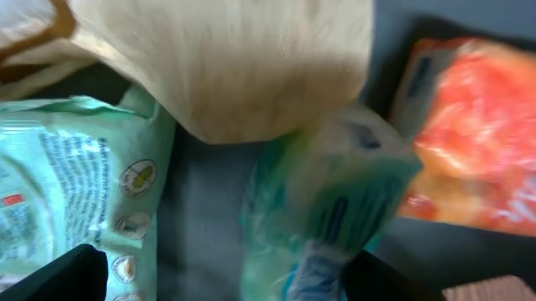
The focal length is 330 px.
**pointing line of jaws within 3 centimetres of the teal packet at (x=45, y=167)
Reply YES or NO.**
NO

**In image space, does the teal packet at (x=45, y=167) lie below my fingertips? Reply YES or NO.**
NO.

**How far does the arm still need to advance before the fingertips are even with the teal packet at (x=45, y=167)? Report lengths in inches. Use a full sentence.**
Measured along the approach axis, the fingertips are short of the teal packet at (x=45, y=167) by 0.4 inches.

